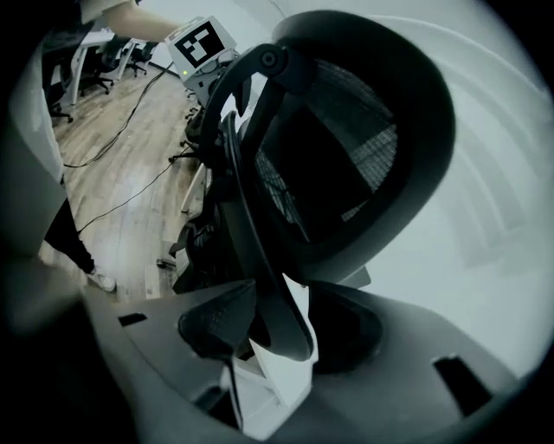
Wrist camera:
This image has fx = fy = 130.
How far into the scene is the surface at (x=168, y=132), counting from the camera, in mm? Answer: 1204 millimeters
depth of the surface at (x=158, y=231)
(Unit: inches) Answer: 31.2 inches
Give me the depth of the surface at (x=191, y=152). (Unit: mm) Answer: 1286 millimeters
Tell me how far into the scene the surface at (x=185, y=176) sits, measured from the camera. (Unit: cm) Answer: 120.7 centimeters
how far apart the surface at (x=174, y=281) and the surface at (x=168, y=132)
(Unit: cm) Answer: 177.5 centimeters
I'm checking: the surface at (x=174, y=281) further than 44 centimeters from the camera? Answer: yes
